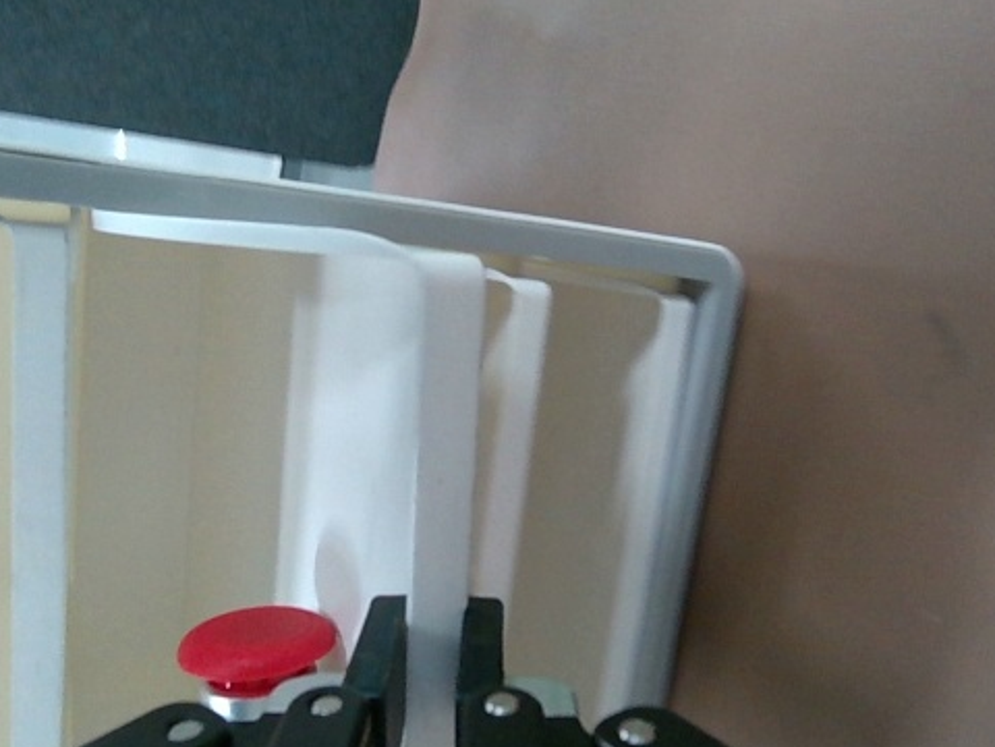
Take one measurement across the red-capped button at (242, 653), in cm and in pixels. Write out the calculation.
Real size ≈ 3.5 cm
Edge pixels: (199, 676), (320, 615)
Size in the image = sqrt((320 - 199)^2 + (676 - 615)^2) = 136 px
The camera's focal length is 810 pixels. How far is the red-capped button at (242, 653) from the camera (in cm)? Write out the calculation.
Depth = focal length * real size / size in the image = 810 * 3.5 / 136 = 20.8 cm
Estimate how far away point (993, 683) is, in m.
0.203
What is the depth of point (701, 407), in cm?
29.0
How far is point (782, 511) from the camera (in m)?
0.269
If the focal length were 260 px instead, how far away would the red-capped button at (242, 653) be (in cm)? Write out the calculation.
Depth = focal length * real size / size in the image = 260 * 3.5 / 136 = 6.7 cm
